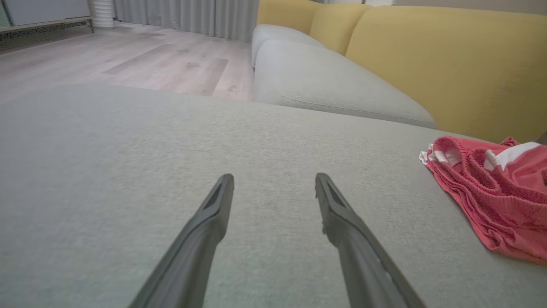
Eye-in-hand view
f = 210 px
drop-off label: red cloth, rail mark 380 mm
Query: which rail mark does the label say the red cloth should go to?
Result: the label says it goes at the 380 mm rail mark.
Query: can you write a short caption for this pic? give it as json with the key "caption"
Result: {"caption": "a gripper over a grey sofa seat with a crumpled red cloth to the right"}
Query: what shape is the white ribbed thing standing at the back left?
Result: roughly a cylinder
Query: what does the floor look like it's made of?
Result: wood or wood-look planks
Query: What's the distance to the garment at (491, 188) from the camera position? Round it.
Result: about 8 inches
